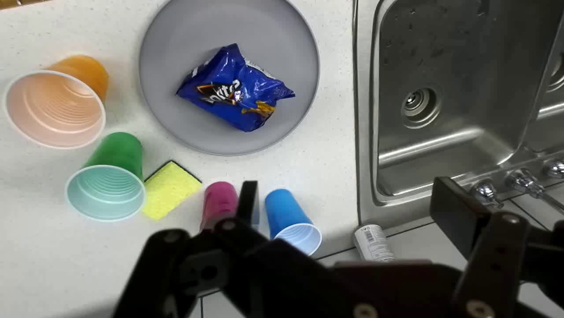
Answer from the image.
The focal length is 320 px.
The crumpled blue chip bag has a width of 12.3 cm.
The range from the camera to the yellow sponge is 54.7 cm.
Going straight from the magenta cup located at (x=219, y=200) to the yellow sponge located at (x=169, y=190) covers 8.9 cm.
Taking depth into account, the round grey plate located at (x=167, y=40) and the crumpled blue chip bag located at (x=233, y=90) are 11.1 cm apart.
